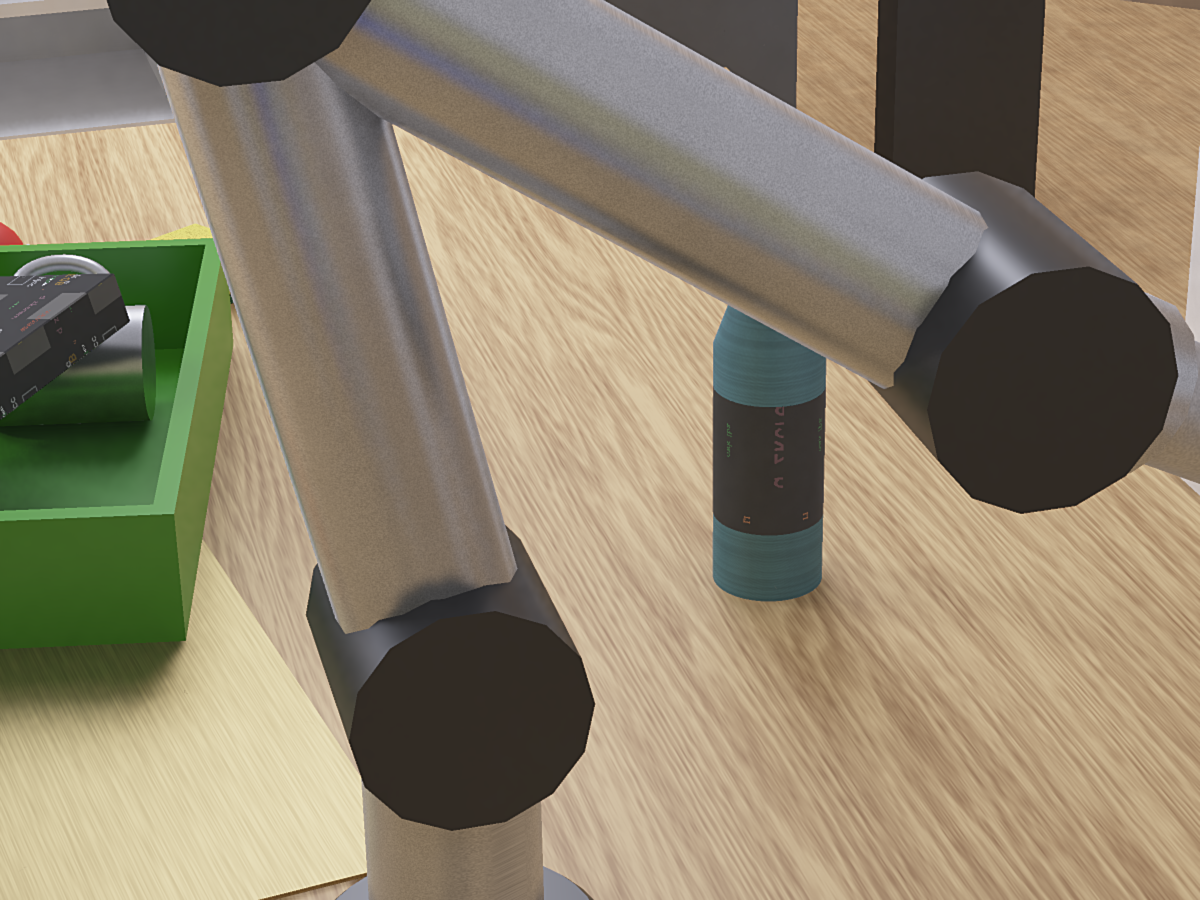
Prompt: What's the range from the camera to point (461, 391), in cm? No need to be exact.
Response: around 101 cm

Prompt: Which of the bottle at pixel (767, 461) or point (298, 341) is the shorter distance from the camera?
Response: point (298, 341)

Prompt: How far off is point (941, 160) from the bottle at pixel (767, 461), in cm? No need to be exact.
Response: around 212 cm

